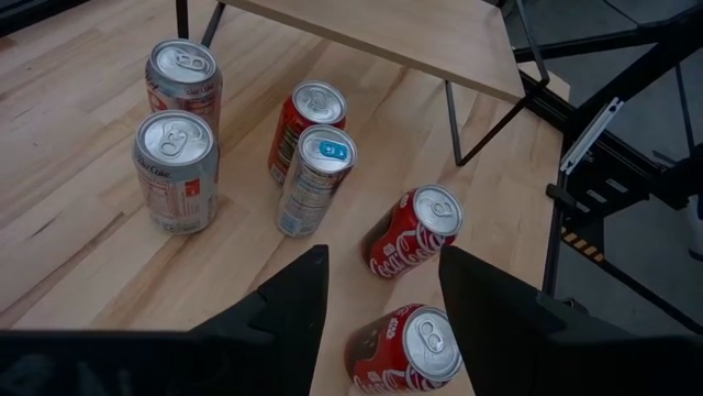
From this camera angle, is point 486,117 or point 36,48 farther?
point 486,117

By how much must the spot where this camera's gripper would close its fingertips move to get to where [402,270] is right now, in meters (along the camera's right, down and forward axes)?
(0.043, 0.055, 0.274)

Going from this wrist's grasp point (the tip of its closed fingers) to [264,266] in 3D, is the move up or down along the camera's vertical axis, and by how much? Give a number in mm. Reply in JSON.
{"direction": "down", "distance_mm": 50}

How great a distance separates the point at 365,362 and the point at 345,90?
39.1 cm

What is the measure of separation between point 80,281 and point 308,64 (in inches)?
15.92

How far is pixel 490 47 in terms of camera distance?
46.8 centimetres

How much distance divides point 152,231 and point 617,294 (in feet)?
7.118

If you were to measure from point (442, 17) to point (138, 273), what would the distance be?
0.461m

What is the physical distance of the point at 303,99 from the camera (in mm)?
342

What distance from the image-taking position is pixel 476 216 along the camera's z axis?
517 mm

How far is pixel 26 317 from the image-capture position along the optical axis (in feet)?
0.948

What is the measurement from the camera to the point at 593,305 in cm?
169.8

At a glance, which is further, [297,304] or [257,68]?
[257,68]

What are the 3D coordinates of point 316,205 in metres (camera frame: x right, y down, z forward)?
(-0.035, 0.004, 0.338)

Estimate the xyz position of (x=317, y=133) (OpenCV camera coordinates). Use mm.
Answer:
(-31, -59, 312)

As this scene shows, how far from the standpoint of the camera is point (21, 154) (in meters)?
0.345

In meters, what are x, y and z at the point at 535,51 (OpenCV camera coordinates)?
(0.227, -0.187, 0.441)

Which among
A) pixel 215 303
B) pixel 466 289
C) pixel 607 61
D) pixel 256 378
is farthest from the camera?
pixel 607 61

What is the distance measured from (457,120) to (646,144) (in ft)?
9.768

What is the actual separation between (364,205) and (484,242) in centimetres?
18.3

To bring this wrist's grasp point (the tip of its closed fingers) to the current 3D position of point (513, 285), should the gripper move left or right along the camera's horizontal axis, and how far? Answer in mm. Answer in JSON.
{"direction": "right", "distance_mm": 25}

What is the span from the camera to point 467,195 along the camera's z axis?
53.1cm

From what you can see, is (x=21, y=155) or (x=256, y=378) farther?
(x=21, y=155)

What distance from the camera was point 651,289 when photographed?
75.80 inches

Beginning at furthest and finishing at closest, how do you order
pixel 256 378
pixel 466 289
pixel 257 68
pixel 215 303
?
pixel 257 68
pixel 215 303
pixel 466 289
pixel 256 378

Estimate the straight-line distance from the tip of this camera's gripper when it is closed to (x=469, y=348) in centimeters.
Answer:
3.4

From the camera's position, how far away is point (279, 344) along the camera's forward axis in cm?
5.8
